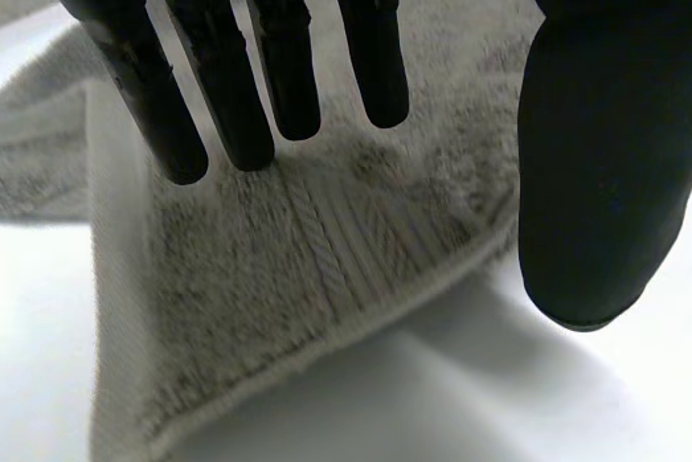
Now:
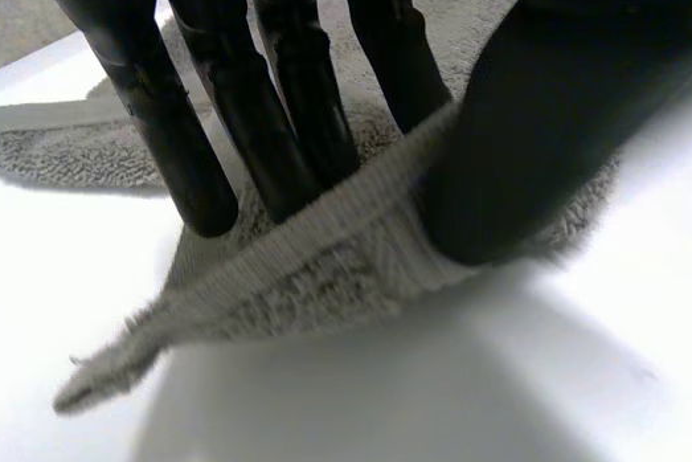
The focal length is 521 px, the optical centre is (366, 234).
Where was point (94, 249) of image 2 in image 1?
out of view
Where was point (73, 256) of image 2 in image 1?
out of view
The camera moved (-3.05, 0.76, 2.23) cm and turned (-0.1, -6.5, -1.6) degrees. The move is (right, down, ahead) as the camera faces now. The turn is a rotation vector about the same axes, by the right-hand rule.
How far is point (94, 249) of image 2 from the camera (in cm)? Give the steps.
Same point in image 1: out of view, so can't triangulate
Estimated depth ≈ 22.2 cm
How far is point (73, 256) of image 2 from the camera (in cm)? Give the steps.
Same point in image 1: out of view, so can't triangulate
Estimated depth ≈ 22.2 cm
